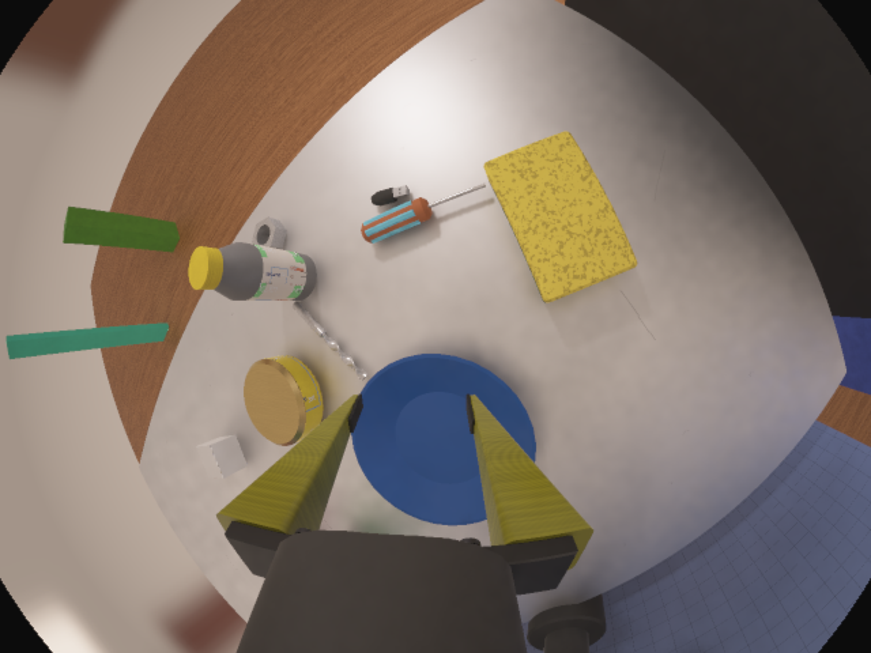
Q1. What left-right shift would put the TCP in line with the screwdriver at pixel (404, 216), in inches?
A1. Roughly 0.5 in to the left for the screwdriver at pixel (404, 216).

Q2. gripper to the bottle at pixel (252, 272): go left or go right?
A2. Pretty sure it's left.

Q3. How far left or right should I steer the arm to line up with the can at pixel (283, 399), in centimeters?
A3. Just about 12.3 cm to the left.

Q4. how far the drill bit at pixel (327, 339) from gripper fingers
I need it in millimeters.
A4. About 146 mm straight-line.

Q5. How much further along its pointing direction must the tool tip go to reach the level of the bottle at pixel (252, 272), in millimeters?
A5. Close to 70 mm.

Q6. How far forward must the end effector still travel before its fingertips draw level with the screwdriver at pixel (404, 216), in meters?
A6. Something like 0.106 m.

